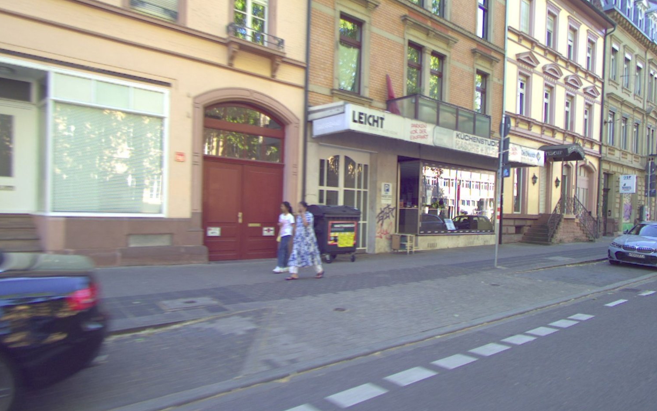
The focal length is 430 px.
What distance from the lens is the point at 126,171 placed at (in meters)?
9.23

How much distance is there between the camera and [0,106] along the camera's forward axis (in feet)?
28.5

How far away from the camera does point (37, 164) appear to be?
29.5 feet

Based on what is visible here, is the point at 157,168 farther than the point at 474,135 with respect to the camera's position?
No

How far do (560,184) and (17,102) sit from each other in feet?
73.7

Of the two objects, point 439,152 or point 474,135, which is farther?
point 439,152

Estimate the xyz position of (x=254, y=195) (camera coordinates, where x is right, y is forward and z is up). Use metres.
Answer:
(-1.93, 11.33, 0.25)

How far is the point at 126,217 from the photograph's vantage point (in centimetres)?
909

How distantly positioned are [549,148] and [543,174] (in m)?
1.23

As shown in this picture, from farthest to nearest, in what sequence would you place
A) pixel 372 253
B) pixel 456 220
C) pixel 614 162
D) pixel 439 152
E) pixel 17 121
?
pixel 614 162 > pixel 456 220 > pixel 439 152 > pixel 372 253 > pixel 17 121

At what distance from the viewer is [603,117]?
25118mm

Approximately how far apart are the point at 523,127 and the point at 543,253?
7066 mm

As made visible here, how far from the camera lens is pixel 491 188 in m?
18.5

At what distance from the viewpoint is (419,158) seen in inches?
596

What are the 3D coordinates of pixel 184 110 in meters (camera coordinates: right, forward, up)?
(-3.26, 9.91, 2.06)

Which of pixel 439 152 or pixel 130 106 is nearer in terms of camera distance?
pixel 130 106

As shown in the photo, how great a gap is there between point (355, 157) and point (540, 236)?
10521mm

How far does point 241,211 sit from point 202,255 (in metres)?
1.57

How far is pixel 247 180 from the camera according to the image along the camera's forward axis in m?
11.2

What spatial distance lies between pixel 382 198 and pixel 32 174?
918 centimetres

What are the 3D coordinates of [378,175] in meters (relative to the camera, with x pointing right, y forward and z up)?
(1.58, 13.75, 0.92)

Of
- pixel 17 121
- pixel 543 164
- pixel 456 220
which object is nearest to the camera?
pixel 17 121

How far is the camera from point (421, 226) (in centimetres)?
1692
